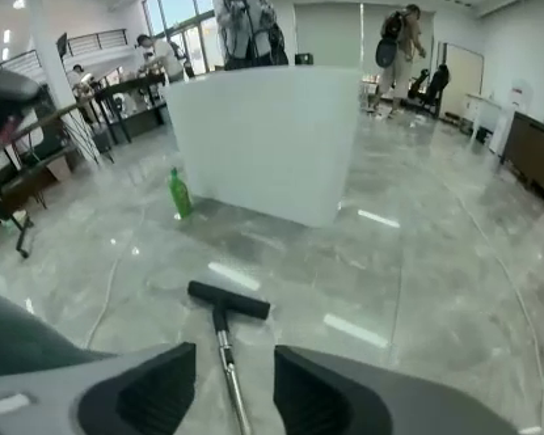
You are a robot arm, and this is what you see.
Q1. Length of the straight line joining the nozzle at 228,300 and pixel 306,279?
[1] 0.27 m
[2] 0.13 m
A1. 1

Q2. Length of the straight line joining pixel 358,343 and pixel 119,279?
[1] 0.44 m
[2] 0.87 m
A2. 2

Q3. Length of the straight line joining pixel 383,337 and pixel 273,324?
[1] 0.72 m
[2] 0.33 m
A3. 2

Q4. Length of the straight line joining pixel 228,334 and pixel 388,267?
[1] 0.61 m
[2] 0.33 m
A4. 1

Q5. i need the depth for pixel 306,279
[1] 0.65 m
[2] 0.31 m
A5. 1

